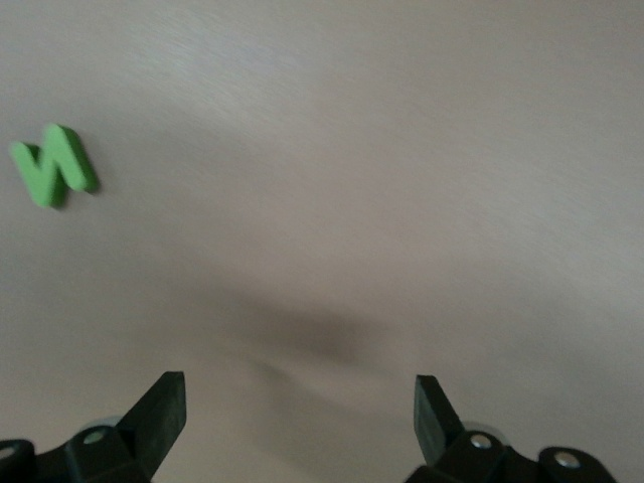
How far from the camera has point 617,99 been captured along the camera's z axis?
0.165m

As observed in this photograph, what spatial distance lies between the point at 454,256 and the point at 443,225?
0.049ft

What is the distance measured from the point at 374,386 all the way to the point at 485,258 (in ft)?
0.269

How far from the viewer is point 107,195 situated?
192 mm

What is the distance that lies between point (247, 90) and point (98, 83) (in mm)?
73

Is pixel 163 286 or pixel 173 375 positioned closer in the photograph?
pixel 173 375

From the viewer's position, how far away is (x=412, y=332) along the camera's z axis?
0.614 ft

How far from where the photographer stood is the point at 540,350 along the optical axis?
7.19 inches

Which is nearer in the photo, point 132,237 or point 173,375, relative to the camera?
point 173,375

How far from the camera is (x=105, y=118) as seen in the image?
0.610ft

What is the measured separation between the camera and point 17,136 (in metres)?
0.192

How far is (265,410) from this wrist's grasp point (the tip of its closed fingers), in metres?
0.047

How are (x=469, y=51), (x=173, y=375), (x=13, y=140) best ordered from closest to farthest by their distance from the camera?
1. (x=173, y=375)
2. (x=469, y=51)
3. (x=13, y=140)

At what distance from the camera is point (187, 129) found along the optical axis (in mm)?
183

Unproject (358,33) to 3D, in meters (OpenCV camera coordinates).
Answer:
(0.015, -0.093, 0.170)

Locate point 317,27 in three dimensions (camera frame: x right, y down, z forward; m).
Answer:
(-0.003, -0.096, 0.171)

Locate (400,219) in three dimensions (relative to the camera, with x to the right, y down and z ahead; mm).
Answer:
(35, -12, 180)

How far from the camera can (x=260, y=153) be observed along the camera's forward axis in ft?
0.596

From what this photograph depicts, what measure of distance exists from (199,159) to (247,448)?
15.0 cm

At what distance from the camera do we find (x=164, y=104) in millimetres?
182

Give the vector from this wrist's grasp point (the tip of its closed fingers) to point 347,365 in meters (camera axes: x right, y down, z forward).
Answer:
(0.021, -0.003, 0.028)

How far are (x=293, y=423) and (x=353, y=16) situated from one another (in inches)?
7.71

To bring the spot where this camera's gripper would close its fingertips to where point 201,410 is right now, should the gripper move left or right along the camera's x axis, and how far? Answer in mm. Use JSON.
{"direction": "left", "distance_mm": 54}

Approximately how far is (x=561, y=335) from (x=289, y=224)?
13.8 cm

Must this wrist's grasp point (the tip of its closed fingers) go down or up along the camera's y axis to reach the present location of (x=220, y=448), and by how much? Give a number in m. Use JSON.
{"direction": "down", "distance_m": 0.045}

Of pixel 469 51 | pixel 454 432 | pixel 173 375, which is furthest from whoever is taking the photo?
pixel 469 51
